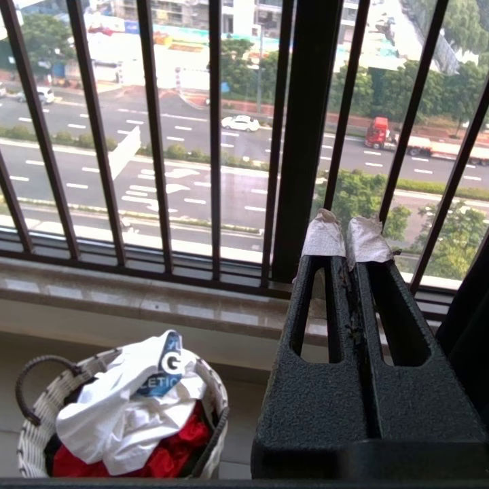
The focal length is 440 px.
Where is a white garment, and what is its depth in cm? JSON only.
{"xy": [112, 425], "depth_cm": 75.6}
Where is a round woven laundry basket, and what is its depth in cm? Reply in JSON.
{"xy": [40, 423], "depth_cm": 86.3}
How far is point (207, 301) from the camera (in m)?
1.193
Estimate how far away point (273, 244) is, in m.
1.171
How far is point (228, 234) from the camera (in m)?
1.176
